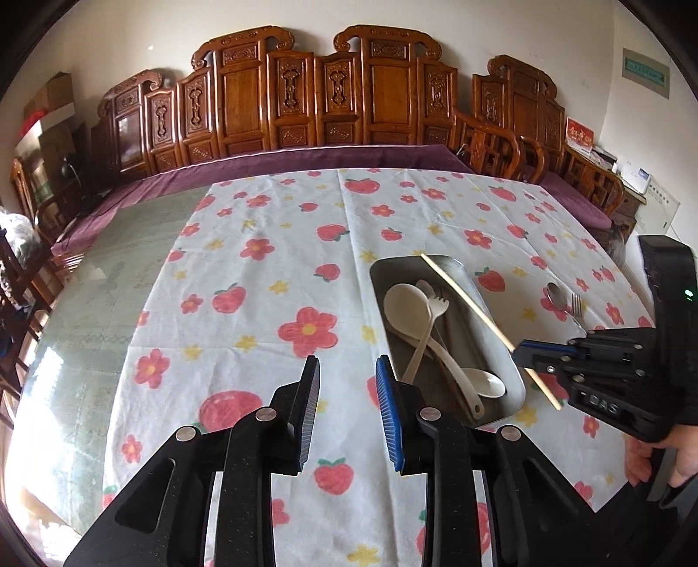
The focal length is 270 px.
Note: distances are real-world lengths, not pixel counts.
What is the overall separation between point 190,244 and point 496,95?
5.110ft

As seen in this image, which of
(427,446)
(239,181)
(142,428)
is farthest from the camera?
(239,181)

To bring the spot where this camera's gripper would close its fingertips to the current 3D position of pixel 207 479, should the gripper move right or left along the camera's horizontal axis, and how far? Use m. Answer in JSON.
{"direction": "left", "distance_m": 0.043}

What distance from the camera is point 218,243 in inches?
16.80

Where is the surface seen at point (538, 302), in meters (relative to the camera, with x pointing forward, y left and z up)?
(0.344, -0.296, -0.008)

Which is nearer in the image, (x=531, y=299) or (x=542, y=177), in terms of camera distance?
(x=531, y=299)

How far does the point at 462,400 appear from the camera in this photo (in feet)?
0.791

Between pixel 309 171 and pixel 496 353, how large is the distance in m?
0.590

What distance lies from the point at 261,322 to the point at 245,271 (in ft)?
0.333

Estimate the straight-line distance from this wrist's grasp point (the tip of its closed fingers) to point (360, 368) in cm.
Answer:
15.6

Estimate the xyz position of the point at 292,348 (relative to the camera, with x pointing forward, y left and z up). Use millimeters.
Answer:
(295, 63, -59)

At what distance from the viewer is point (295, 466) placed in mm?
66

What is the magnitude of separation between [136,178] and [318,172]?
1.256 m

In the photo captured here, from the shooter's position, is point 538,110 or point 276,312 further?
point 538,110

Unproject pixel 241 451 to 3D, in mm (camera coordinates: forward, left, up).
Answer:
(60, 29, -42)

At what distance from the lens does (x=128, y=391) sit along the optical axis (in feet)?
0.783

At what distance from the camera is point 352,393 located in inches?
10.27

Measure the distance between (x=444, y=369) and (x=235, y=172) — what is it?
1.039 m

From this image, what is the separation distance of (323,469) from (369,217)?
40.6 centimetres

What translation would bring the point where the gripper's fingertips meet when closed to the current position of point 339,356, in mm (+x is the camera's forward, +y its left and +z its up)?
(159, 10, -31)

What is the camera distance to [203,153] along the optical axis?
106.5 cm

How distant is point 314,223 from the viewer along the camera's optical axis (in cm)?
45.9

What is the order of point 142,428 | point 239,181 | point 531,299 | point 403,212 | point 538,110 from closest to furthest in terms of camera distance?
point 142,428, point 531,299, point 403,212, point 239,181, point 538,110

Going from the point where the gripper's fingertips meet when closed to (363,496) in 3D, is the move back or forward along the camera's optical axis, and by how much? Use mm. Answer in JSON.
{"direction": "forward", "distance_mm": 61}

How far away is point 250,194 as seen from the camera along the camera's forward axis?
547mm

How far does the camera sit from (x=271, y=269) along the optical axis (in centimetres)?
38.1

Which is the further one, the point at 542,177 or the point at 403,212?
the point at 542,177
